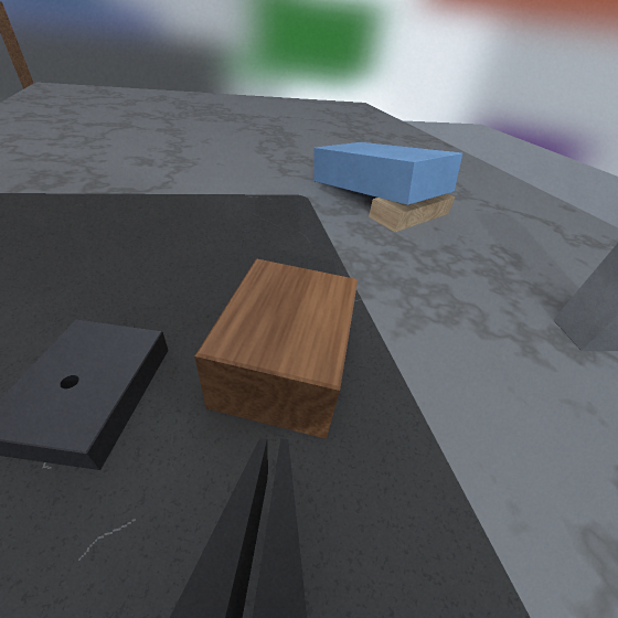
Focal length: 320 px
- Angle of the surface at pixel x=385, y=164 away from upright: 0°
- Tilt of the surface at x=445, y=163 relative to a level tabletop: 79°
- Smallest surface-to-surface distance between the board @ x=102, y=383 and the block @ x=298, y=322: 32 mm
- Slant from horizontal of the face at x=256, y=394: 90°
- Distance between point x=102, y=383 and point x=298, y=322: 90 mm
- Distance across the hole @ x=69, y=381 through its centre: 7 mm
